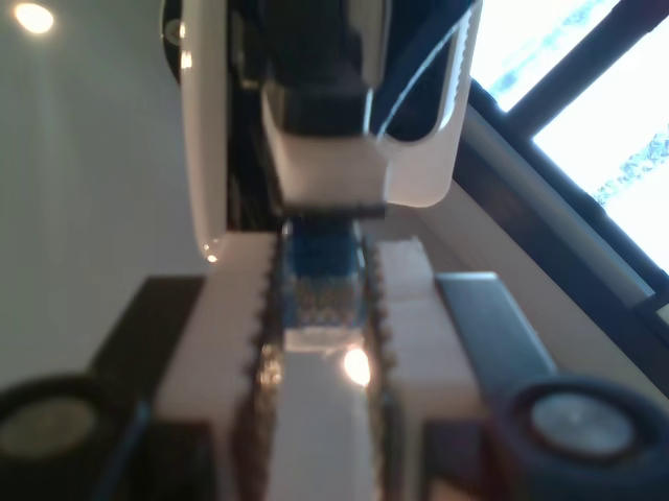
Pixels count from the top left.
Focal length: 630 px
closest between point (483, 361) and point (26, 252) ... Point (483, 361)
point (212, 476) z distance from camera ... 0.07 m
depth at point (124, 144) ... 2.11 m
